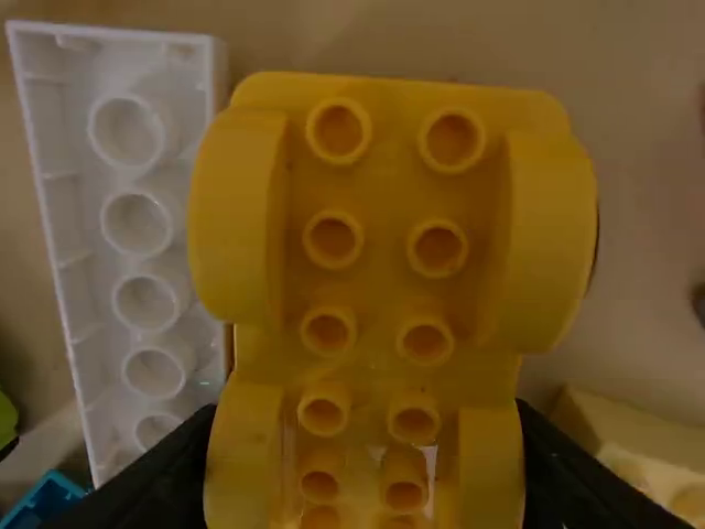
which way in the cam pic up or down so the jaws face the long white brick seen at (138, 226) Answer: Up
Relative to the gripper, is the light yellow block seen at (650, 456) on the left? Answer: No
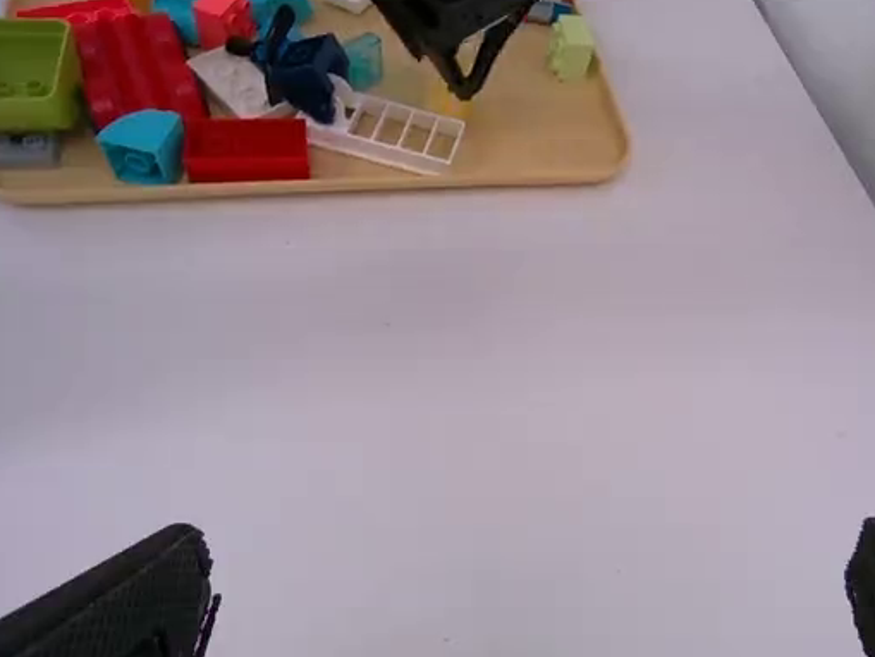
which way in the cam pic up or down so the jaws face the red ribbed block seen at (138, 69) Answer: Up
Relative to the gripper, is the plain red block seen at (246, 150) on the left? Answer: Yes
